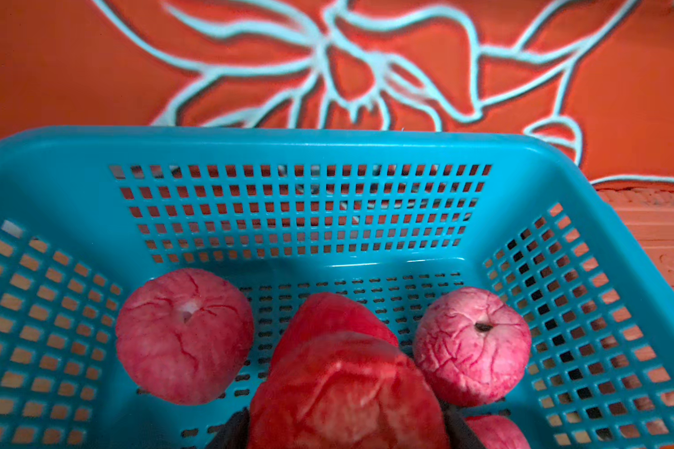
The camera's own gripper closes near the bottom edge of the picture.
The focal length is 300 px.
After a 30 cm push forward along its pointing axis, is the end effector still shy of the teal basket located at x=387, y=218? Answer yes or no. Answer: no
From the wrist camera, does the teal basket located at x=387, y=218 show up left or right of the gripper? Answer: right
